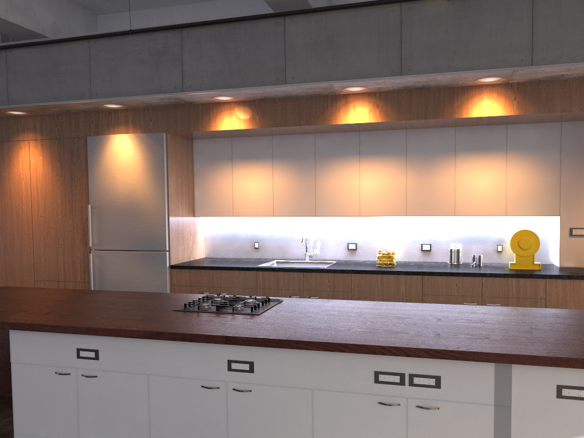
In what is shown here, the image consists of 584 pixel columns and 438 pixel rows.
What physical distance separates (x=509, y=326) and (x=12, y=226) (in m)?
5.53

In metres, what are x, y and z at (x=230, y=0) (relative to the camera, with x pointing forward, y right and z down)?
(5.62, -0.92, -2.55)

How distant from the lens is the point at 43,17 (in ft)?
17.3

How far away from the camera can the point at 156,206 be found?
17.4 feet

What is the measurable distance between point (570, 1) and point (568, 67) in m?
0.48

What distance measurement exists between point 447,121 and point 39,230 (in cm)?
463

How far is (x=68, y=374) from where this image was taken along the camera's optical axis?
3.21m

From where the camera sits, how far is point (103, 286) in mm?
5536

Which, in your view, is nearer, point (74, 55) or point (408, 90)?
point (408, 90)

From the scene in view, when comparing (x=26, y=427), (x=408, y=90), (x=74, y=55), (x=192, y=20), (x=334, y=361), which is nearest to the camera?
(x=334, y=361)

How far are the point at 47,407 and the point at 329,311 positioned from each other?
1.94 m

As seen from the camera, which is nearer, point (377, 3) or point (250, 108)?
point (377, 3)

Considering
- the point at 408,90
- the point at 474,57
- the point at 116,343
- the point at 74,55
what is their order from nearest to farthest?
1. the point at 116,343
2. the point at 474,57
3. the point at 408,90
4. the point at 74,55

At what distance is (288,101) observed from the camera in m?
4.94

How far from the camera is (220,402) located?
2.95 metres

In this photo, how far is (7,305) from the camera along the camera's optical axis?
3684 millimetres

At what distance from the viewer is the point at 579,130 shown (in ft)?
15.7

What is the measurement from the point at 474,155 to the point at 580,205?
1.09 meters

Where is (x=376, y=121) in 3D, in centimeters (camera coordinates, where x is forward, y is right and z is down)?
(473, 59, -101)

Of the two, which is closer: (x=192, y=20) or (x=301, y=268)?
(x=301, y=268)

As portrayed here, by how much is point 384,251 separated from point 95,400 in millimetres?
3086

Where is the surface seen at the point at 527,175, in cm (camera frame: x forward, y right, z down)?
(491, 208, -53)

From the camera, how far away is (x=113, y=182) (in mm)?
5421
